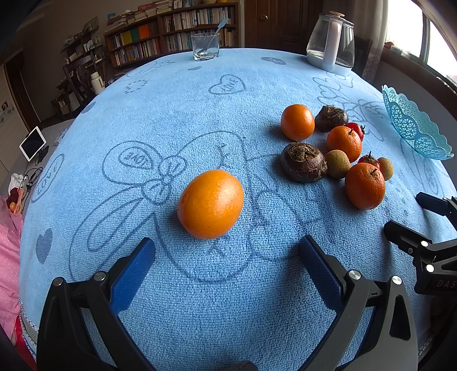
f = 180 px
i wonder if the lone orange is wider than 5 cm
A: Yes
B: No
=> B
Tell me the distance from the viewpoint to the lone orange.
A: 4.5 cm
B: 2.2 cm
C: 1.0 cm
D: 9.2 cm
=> D
